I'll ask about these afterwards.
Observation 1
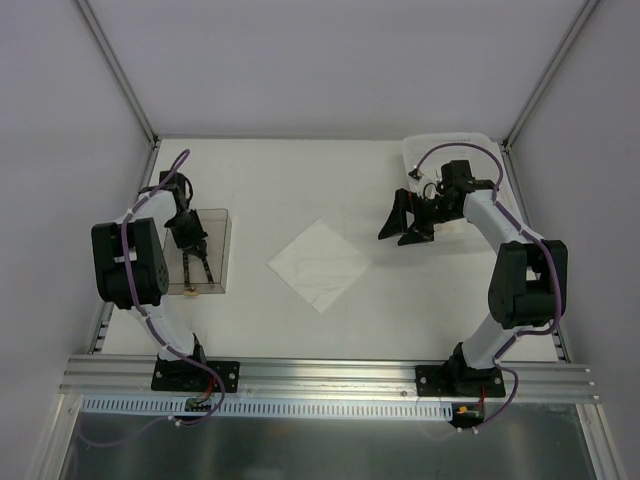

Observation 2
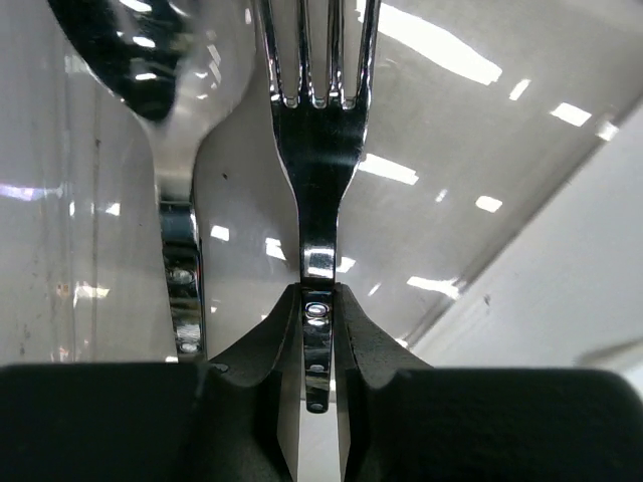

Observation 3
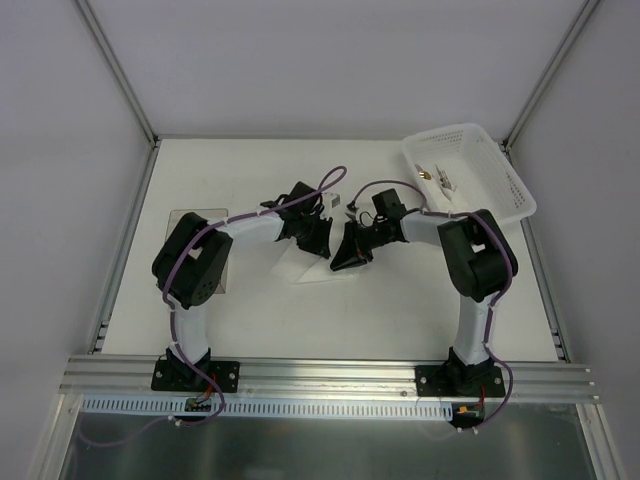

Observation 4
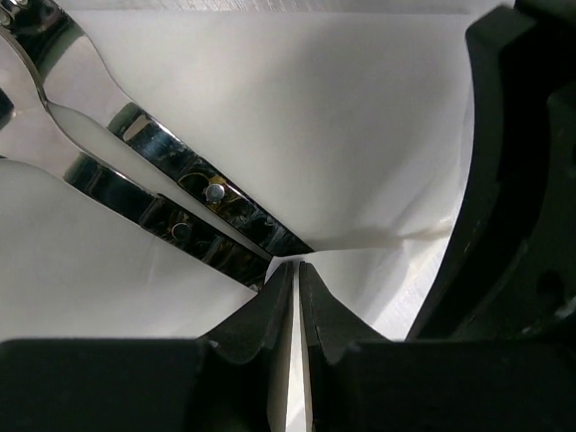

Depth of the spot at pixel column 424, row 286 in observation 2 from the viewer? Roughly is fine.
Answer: 168mm
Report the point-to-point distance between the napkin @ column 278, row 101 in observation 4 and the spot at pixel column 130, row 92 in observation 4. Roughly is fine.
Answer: 50mm
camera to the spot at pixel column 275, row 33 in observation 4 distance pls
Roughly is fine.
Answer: 134mm
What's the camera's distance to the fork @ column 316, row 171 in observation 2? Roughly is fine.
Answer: 104mm
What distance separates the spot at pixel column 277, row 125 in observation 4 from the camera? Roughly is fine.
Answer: 145mm
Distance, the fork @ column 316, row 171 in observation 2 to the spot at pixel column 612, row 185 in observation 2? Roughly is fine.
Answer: 109mm
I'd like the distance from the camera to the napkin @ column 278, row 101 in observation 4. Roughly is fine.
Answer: 142mm
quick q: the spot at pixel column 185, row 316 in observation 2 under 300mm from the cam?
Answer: yes
